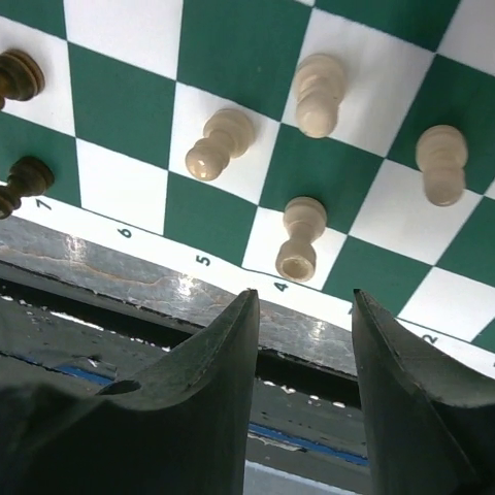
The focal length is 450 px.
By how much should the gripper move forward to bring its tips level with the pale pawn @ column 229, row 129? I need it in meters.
0.040

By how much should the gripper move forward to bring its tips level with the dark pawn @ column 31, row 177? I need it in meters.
0.053

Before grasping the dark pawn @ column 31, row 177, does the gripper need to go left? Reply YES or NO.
YES.

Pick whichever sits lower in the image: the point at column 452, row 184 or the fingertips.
The fingertips.

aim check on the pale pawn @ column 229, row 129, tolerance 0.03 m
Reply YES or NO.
NO.

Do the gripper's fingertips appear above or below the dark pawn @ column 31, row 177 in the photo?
Below.

